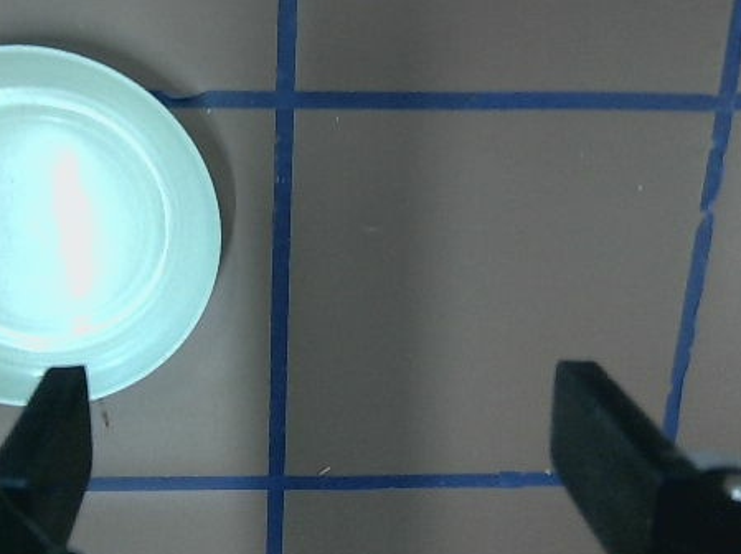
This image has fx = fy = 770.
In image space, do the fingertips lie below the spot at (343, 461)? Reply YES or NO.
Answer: NO.
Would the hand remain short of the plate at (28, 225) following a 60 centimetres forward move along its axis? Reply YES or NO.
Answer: NO.
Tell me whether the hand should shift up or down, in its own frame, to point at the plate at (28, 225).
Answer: Down.
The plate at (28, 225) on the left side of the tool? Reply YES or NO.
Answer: YES.
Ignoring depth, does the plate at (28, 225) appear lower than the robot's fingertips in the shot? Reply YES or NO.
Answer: NO.
